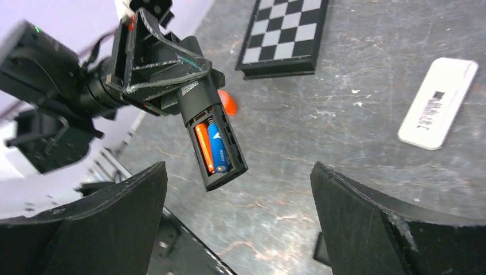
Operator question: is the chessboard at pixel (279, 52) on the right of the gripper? yes
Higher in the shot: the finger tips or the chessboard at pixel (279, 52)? the chessboard at pixel (279, 52)
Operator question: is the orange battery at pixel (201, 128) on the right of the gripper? no
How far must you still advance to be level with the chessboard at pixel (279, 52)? around 33.9 centimetres
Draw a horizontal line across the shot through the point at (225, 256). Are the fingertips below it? no
